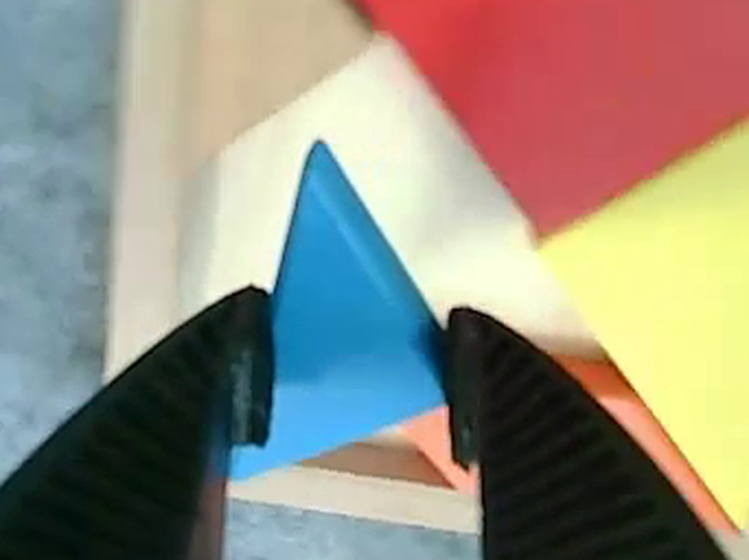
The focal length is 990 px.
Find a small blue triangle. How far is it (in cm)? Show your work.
Position in the image: (351, 318)
Edges: (273, 309), (433, 347)
Size in the image = sqrt((433 - 273)^2 + (347 - 309)^2) = 164 px
Actual size: about 2.0 cm
Distance = focal length * actual size / size in the image = 990 * 2.0 / 164 = 12.1 cm
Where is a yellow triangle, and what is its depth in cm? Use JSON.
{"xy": [710, 281], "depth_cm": 15.1}
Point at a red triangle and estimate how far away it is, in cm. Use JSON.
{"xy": [594, 33], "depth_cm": 13.4}
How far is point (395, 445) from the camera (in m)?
0.176
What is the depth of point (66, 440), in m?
0.093
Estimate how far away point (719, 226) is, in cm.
14.7
